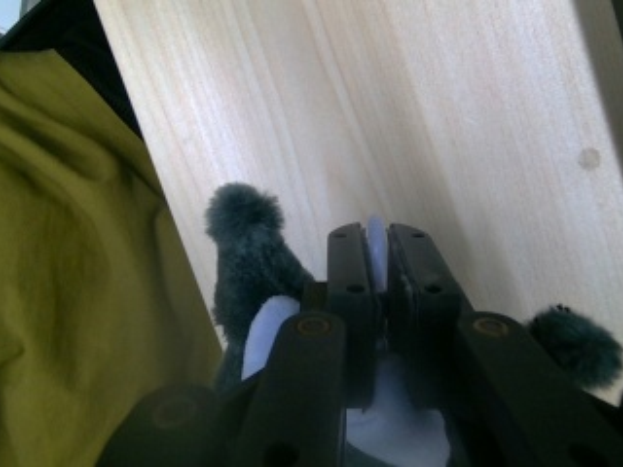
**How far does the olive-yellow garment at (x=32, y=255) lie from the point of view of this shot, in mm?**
The camera is 238 mm from the olive-yellow garment at (x=32, y=255).

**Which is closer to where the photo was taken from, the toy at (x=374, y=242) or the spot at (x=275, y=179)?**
I'd say the toy at (x=374, y=242).

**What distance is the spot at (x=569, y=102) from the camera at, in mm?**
Maybe 122 mm.

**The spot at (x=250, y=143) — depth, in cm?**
Looks like 16.2 cm.

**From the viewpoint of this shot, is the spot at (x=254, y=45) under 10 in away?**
yes

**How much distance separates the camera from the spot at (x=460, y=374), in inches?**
Depth: 2.8 in.

